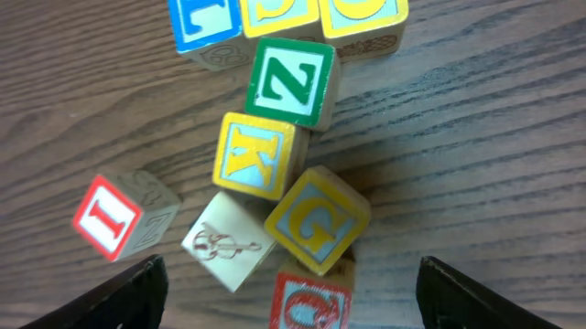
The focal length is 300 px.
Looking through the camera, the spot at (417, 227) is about 5 inches away.
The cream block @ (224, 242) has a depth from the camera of 5 inches.
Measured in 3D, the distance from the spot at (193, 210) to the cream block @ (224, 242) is 2 inches.
